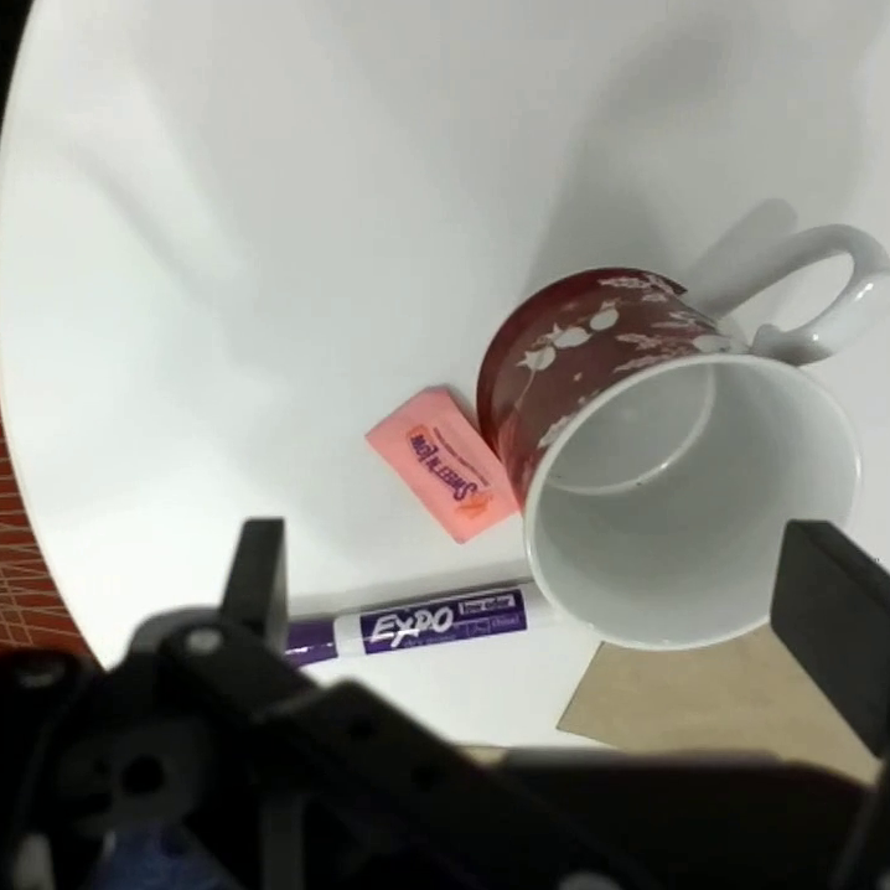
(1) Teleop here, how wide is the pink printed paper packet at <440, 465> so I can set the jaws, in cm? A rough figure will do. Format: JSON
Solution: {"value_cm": 3}
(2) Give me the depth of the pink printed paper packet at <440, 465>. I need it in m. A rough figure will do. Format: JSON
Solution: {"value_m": 0.33}
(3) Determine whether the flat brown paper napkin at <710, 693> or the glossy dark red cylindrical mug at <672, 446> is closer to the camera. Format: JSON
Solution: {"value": "glossy dark red cylindrical mug"}
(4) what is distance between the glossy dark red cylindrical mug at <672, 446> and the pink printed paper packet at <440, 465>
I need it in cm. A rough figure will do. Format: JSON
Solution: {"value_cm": 9}
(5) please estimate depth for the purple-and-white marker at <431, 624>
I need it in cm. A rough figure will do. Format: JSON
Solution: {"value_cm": 35}
